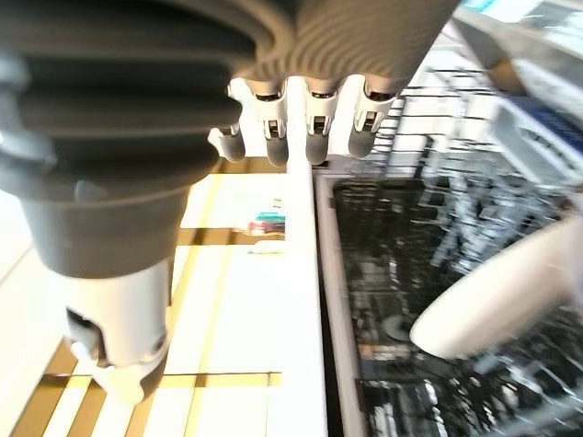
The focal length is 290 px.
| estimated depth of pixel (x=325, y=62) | 3 inches |
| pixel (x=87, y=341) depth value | 3 inches |
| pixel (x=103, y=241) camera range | 2 inches |
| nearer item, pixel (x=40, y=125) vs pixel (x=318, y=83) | pixel (x=40, y=125) |
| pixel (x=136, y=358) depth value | 3 inches |
